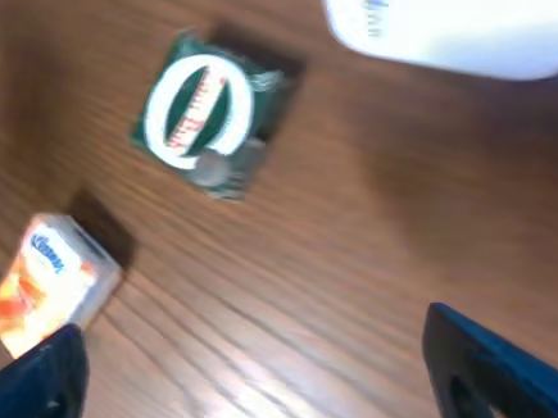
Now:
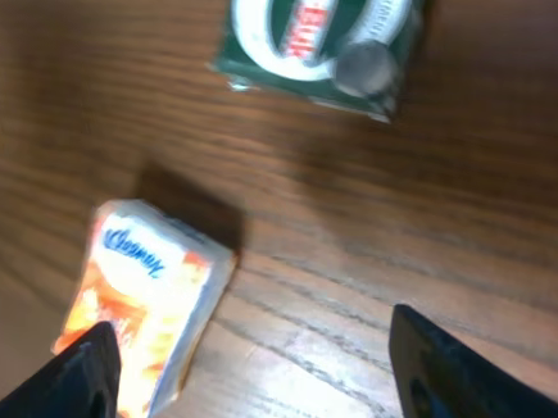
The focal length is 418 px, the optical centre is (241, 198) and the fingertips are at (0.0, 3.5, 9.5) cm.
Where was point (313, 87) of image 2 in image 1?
[180, 173]
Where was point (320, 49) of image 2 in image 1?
[190, 147]
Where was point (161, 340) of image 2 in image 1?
[53, 318]
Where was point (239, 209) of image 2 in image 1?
[133, 238]
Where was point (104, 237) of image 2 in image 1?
[32, 239]
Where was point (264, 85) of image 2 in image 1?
[157, 160]
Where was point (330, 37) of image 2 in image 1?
[198, 141]
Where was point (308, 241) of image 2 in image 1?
[172, 272]
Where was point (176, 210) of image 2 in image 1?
[93, 227]
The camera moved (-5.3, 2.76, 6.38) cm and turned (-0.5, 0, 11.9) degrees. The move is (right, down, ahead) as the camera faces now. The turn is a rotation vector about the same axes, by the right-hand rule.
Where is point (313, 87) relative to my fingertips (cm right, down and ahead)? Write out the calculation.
Same point in image 1: (180, 173)
Lens distortion: small
Without the rotation = (180, 173) rotated by (0.5, 0, -11.9) degrees = (176, 182)
Disparity in x = 176 − 313 = -137 px
Pixels from centre = 176 − 241 = -65 px
Depth = (focal length × move right − pixels from centre × move ahead) / disparity = (418 × (-5.3) − (-65) × 6.38) / (-137) = (-2215.4 − (-414.7)) / (-137) = -1800.7 / (-137) = 13.1 cm
Right of the camera = (x − centre x) × depth / focal length = (313 − 241) × 13.1 / 418 = 2.3 cm
Down from the camera = (y − centre y) × depth / focal length = (87 − 198) × 13.1 / 418 = -3.5 cm
From the fingertips = (right, down, depth) − fingertips = (2.3, -3.5, 13.1) − (0.0, 3.5, 9.5) = (2.3, -7.0, 3.6) cm
Between the fingers? no
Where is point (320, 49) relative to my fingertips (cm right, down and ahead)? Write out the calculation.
Same point in image 1: (190, 147)
Lens distortion: small
Without the rotation = (190, 147) rotated by (0.5, 0, -11.9) degrees = (180, 155)
Disparity in x = 180 − 320 = -140 px
Pixels from centre = 180 − 241 = -61 px
Depth = (focal length × move right − pixels from centre × move ahead) / disparity = (418 × (-5.3) − (-61) × 6.38) / (-140) = (-2215.4 − (-389.18)) / (-140) = -1826.22 / (-140) = 13.0 cm
Right of the camera = (x − centre x) × depth / focal length = (320 − 241) × 13.0 / 418 = 2.5 cm
Down from the camera = (y − centre y) × depth / focal length = (49 − 198) × 13.0 / 418 = -4.6 cm
From the fingertips = (right, down, depth) − fingertips = (2.5, -4.6, 13.0) − (0.0, 3.5, 9.5) = (2.5, -8.1, 3.5) cm
Between the fingers? no
